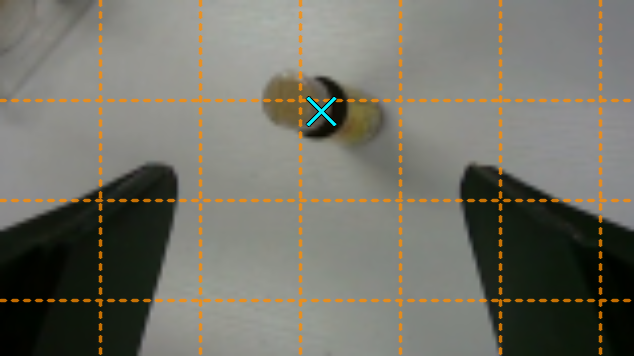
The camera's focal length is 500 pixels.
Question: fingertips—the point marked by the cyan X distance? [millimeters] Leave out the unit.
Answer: 104

